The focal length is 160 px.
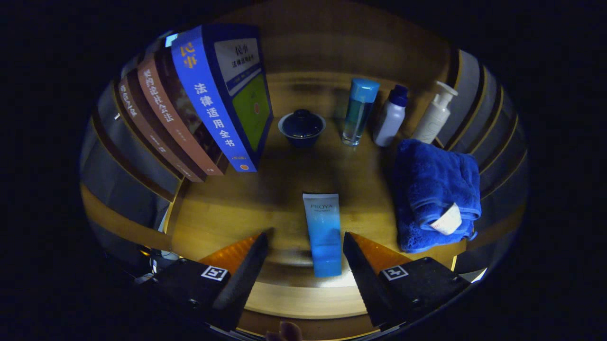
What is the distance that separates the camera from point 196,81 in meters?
0.082

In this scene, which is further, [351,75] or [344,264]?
[351,75]

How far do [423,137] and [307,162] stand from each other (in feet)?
0.755

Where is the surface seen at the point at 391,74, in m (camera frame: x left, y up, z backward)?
(-0.154, 0.217, -0.190)

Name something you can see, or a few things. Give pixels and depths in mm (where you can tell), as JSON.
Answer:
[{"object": "wooden worktop", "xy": [227, 213], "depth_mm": 199}, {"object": "dark lidded bowl", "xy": [301, 127], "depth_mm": 225}, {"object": "blue cap", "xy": [364, 90], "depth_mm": 158}, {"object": "dark cap", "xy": [398, 96], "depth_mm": 171}, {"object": "white pump bottle", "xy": [435, 114]}, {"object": "blue tube", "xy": [323, 234], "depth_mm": 161}]

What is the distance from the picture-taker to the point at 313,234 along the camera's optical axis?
0.540 feet

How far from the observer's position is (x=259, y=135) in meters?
0.235

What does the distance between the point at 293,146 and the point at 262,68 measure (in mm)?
173

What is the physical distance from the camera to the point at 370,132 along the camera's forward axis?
0.954ft

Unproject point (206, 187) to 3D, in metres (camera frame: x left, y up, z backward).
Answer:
(0.171, -0.020, -0.222)

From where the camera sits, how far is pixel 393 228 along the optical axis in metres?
0.182

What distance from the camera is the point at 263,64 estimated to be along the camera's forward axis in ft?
0.620

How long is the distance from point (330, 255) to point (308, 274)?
47 mm

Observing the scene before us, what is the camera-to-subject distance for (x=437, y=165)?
0.482 feet

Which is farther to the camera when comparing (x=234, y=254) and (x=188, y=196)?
(x=188, y=196)

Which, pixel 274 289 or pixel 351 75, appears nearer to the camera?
pixel 274 289

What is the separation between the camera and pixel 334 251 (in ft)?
0.485

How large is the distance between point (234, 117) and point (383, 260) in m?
0.204
